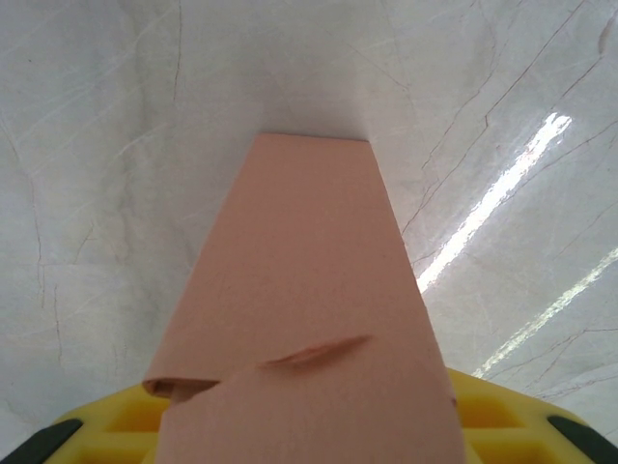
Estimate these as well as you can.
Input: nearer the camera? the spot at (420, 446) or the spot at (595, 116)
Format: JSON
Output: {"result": "spot at (420, 446)"}
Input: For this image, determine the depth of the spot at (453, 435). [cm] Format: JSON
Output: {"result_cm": 4.9}
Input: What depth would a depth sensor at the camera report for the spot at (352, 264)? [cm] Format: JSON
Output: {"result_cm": 7.7}
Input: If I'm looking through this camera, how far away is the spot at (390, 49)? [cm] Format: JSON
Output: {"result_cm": 11.7}
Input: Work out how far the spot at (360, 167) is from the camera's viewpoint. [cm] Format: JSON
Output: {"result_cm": 11.6}
